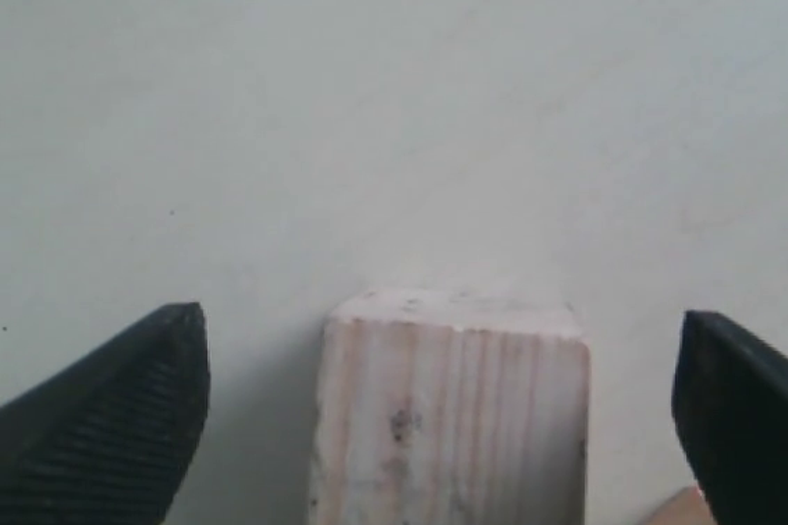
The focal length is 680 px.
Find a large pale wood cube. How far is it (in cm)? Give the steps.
Pixel: (453, 429)
Edges: (320, 413), (586, 425)
Size in the image = sqrt((586 - 320)**2 + (425 - 413)**2) = 266 px
Physical size ~ 4.5 cm
Distance = focal length * physical size / size in the image = 680 * 4.5 / 266 = 11.5 cm
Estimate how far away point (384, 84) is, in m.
0.17
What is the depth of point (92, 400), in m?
0.08
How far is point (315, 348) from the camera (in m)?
0.17
